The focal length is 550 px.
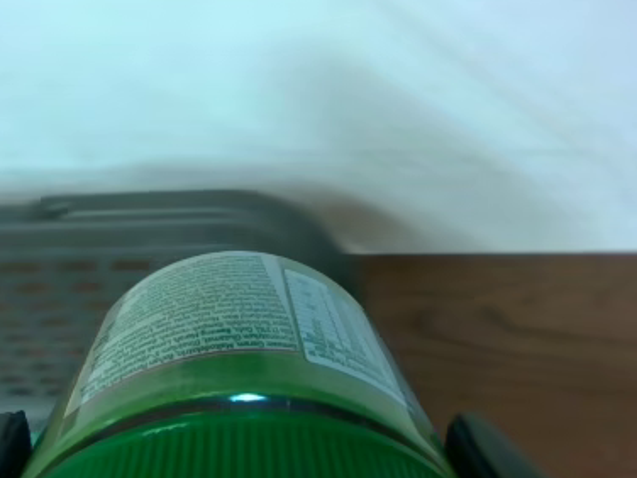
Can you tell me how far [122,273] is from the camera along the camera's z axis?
0.33m

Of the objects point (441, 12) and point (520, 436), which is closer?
point (441, 12)

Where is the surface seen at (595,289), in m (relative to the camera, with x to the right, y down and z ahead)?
(0.283, 0.052, 0.601)

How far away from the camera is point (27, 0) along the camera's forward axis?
363mm

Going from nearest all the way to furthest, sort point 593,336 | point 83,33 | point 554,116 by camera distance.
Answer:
point 83,33 → point 554,116 → point 593,336

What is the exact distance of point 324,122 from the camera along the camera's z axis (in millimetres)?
469

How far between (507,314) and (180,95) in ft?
1.26

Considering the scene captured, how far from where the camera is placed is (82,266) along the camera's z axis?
0.32 metres

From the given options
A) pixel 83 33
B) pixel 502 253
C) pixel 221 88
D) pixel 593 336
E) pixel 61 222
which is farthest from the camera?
pixel 502 253

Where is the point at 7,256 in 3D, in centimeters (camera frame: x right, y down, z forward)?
(-18.4, 1.0, 30.6)

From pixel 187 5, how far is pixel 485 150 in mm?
278

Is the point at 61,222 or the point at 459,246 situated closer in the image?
the point at 61,222

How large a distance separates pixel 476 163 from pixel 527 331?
0.593 ft

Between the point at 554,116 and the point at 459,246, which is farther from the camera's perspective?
the point at 459,246

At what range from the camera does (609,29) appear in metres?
0.41

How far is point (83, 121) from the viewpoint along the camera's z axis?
45.0cm

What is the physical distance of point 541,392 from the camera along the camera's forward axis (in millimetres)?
533

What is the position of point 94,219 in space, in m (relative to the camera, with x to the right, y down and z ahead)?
(-0.128, -0.011, 0.301)

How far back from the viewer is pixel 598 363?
55.1cm

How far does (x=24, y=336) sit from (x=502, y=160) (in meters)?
0.42

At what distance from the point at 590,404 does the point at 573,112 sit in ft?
0.86

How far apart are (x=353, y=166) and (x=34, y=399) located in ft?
1.17

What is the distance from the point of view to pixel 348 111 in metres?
0.46
